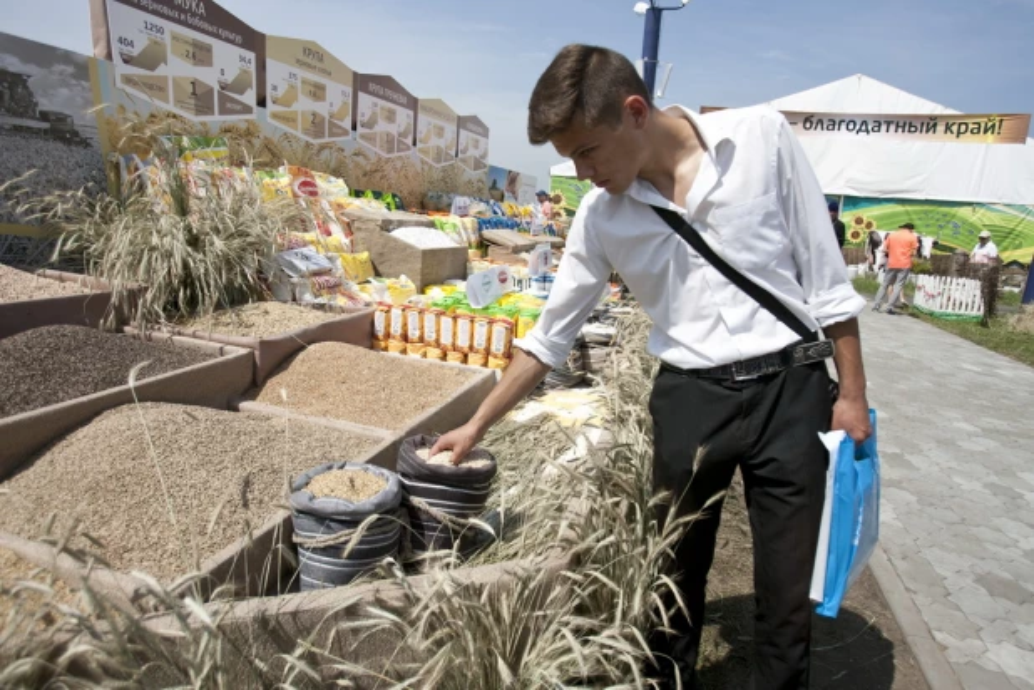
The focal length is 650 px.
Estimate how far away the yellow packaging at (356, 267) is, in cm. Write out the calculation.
Endpoints: (341, 267), (373, 267)
Real span ~ 25.3 cm
Span in pixels = 373 - 341 = 32 px
Depth = focal length * real span / span in pixels = 650 * 25.3 / 32 = 513.9 cm
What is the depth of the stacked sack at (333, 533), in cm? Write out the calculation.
Endpoints: (343, 462), (343, 585)
Real span ~ 28.9 cm
Span in pixels = 585 - 462 = 123 px
Depth = focal length * real span / span in pixels = 650 * 28.9 / 123 = 152.7 cm
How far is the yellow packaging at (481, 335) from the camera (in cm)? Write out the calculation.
Endpoints: (483, 317), (479, 353)
Real span ~ 20.4 cm
Span in pixels = sqrt((483 - 479)**2 + (353 - 317)**2) = 36 px
Depth = focal length * real span / span in pixels = 650 * 20.4 / 36 = 368.3 cm
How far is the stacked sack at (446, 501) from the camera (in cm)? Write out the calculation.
Endpoints: (433, 436), (433, 551)
Real span ~ 30.2 cm
Span in pixels = 551 - 436 = 115 px
Depth = focal length * real span / span in pixels = 650 * 30.2 / 115 = 170.7 cm
